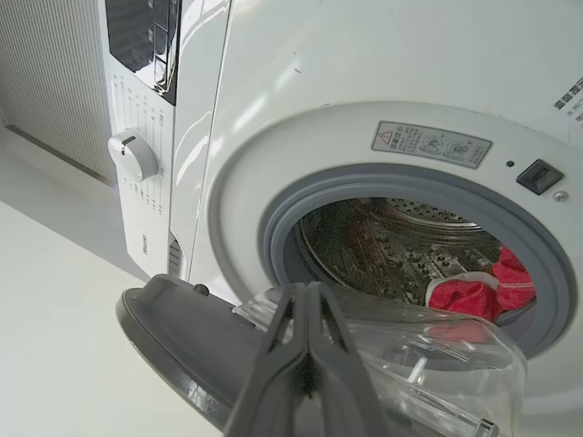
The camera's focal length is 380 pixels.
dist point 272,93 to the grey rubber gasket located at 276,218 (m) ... 0.144
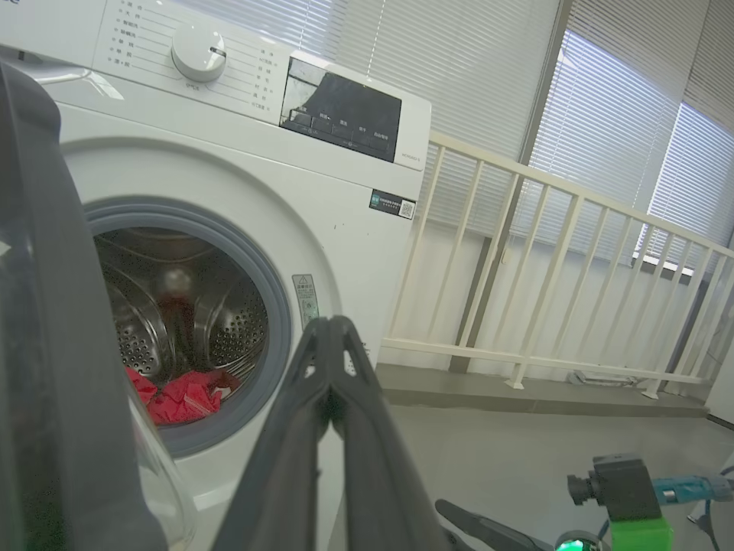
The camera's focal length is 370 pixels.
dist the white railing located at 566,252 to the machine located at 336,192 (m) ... 1.819
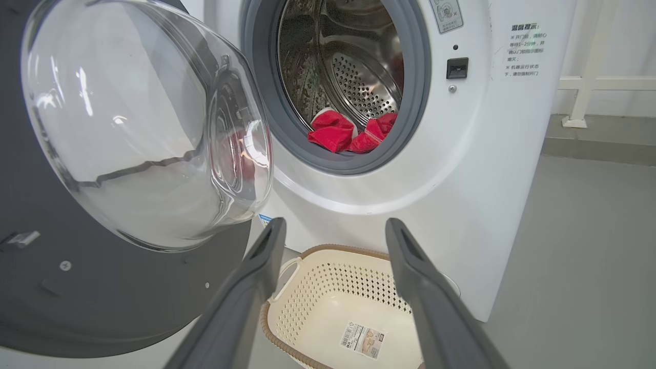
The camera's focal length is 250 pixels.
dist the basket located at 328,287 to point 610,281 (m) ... 0.613
